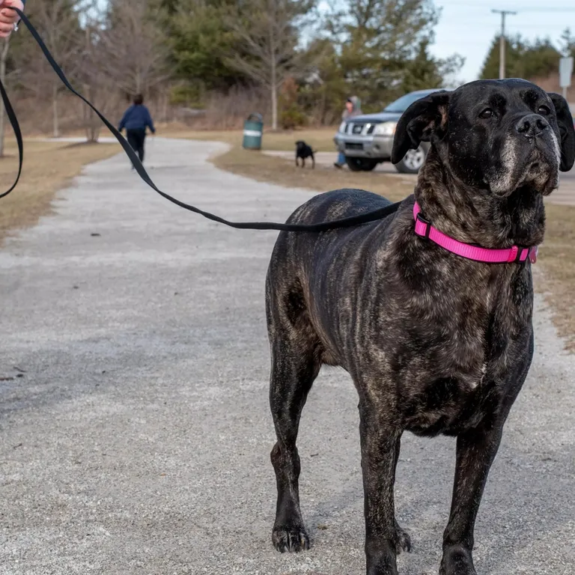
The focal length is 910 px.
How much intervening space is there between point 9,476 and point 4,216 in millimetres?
10817

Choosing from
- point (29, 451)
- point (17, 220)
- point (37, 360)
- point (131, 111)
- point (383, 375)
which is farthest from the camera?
point (131, 111)

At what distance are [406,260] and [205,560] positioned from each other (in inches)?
56.3

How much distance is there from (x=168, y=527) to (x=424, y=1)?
236ft

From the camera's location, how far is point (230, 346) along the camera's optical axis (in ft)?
22.3

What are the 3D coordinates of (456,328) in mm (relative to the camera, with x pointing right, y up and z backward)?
(559, -135, -3014)

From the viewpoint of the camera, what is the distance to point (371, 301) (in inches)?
124

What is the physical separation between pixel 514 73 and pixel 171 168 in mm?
58733

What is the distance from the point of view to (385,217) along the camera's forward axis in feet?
11.9

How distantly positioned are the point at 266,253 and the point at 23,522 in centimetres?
731

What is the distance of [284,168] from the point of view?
24797mm

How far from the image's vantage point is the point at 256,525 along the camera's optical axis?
3.87m

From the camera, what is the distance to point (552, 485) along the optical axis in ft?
14.0

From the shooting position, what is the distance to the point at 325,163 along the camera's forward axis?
27844 mm

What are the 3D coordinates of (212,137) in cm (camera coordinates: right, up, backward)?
(-418, 834, -5056)

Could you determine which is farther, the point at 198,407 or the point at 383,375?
the point at 198,407

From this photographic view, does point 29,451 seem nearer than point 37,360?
Yes

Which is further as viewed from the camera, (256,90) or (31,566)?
(256,90)

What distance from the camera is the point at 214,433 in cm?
497

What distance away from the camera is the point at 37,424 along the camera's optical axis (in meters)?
5.09

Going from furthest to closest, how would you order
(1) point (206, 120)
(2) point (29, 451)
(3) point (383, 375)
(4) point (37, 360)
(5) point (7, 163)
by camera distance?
(1) point (206, 120)
(5) point (7, 163)
(4) point (37, 360)
(2) point (29, 451)
(3) point (383, 375)

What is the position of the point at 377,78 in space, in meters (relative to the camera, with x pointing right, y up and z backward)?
(6.83, 15.80, -68.94)

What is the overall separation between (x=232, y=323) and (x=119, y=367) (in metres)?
1.49
